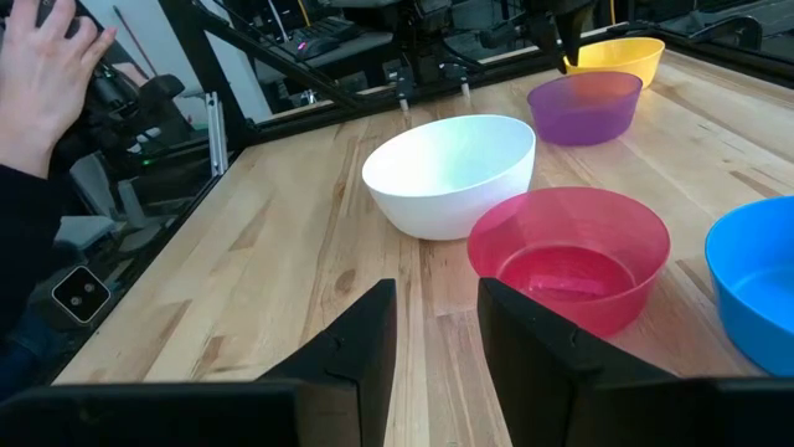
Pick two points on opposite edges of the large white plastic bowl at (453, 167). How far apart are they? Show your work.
Real size ≈ 15.1 cm
Opposite edges: (388, 218), (516, 120)
Size in the image = √((516 − 388)² + (218 − 120)²) = 161 px
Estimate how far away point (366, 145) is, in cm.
59.9
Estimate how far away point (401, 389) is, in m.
0.241
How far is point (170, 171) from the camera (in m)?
0.751
